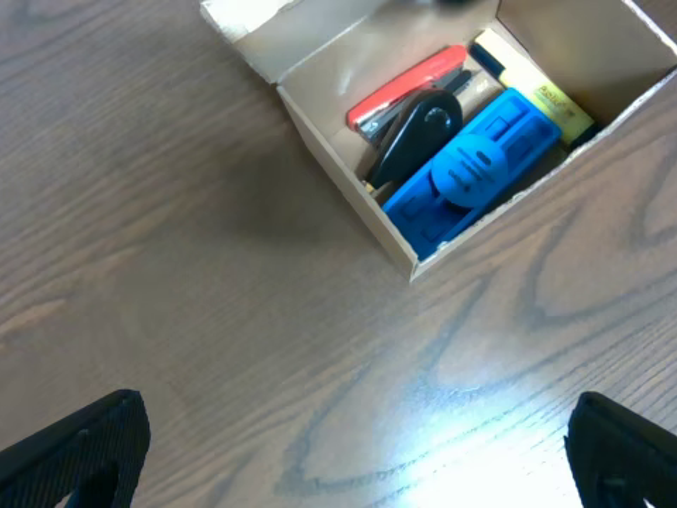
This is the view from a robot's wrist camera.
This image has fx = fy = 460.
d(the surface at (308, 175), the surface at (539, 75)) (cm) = 19
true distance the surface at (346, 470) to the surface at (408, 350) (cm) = 9
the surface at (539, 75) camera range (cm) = 34
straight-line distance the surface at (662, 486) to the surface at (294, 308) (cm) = 29
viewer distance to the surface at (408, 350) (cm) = 33
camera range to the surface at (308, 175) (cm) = 36
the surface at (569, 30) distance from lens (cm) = 30
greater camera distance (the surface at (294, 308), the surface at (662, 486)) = surface at (294, 308)
